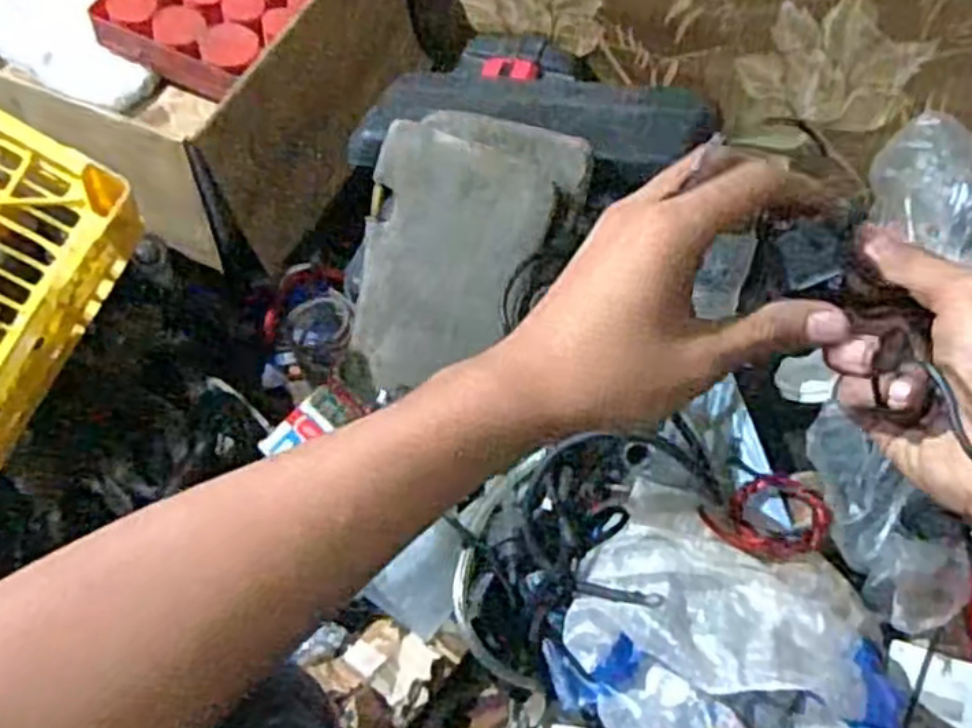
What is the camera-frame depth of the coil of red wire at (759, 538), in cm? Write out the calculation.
Edges: (700, 516), (833, 516)
Physical size parallel to the image plane ~ 11.4 cm
Size in pixels = 833 - 700 = 133 px
Focal length ~ 900 px
Distance from the camera = focal length * physical size / size in pixels = 900 * 11.4 / 133 = 77.1 cm
